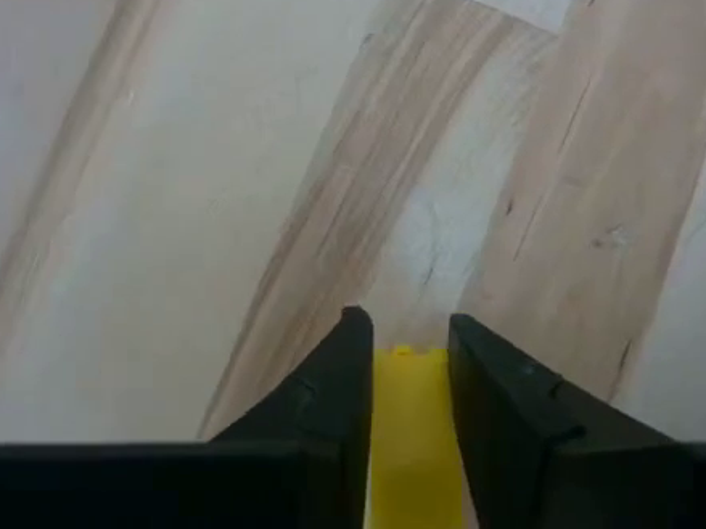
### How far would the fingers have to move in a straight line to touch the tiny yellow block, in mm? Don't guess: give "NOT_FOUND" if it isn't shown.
11 millimetres

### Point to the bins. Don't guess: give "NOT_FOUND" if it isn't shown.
NOT_FOUND

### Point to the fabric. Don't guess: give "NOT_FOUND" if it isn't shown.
NOT_FOUND

